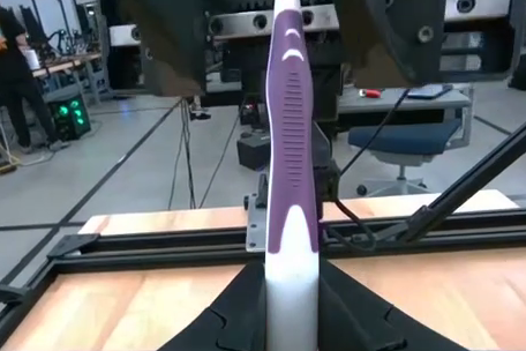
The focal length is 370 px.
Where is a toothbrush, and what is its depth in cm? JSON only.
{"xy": [291, 254], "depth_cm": 9.2}
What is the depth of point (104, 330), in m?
0.43
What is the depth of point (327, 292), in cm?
8.5
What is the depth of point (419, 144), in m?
1.74
